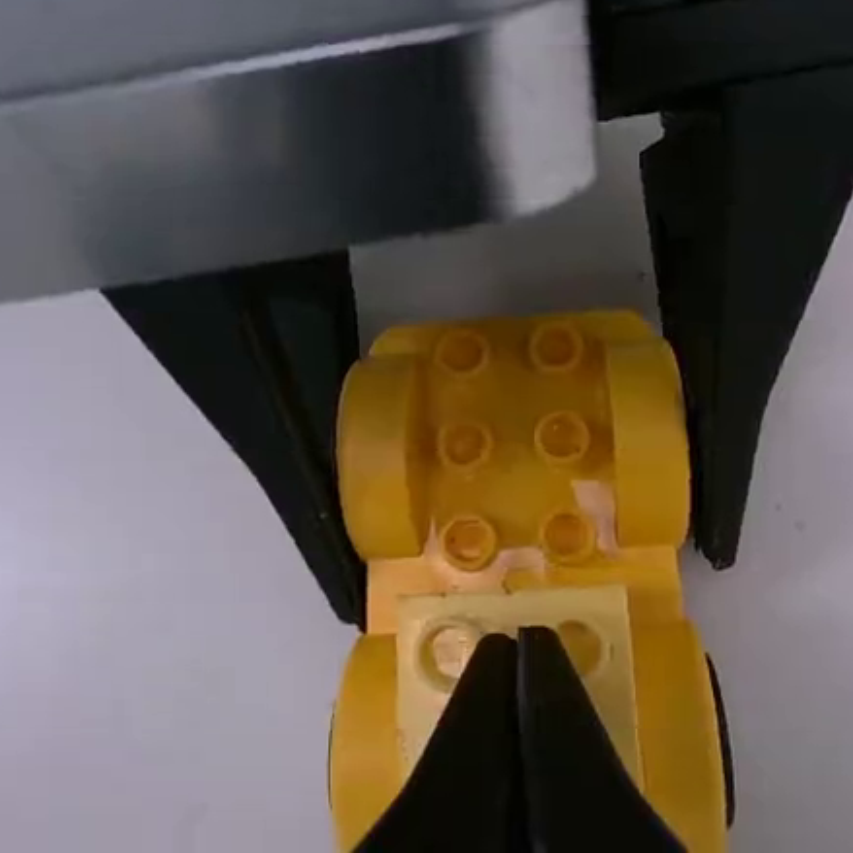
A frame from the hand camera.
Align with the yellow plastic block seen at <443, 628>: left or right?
For the yellow plastic block seen at <443, 628>, it's left.
